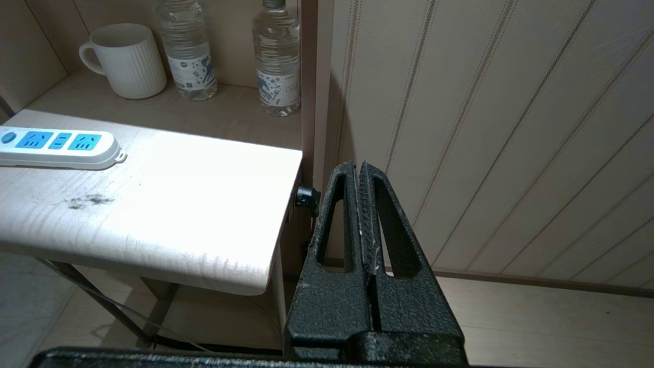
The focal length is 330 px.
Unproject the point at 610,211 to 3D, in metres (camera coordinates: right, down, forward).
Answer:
(0.687, 0.068, 0.782)

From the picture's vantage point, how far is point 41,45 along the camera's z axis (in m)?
0.550

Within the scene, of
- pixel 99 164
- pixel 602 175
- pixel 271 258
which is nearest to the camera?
pixel 271 258

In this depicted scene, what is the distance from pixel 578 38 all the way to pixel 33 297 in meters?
1.575

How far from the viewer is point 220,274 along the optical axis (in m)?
0.383

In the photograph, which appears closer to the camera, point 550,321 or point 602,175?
point 602,175

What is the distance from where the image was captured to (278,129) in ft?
1.757

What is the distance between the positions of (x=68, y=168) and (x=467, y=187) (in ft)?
2.572

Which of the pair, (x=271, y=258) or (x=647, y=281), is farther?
(x=647, y=281)

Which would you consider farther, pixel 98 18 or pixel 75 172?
pixel 98 18

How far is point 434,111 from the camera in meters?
0.658

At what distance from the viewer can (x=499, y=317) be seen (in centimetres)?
105.4

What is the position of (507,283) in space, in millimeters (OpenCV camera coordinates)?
(625, 343, 1121)

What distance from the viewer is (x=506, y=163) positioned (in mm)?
725

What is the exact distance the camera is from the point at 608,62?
54.2 cm

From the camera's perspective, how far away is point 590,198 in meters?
0.761

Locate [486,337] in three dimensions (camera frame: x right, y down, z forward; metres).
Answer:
(0.500, 0.480, 1.015)

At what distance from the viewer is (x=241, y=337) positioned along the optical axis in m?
1.001

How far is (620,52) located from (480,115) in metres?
0.225

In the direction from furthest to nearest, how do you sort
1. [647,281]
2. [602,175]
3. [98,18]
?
[647,281], [602,175], [98,18]

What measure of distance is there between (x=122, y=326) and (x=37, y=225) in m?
0.756

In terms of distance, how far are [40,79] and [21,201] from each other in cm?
25.9

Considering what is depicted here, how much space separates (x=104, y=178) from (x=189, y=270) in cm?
18.9
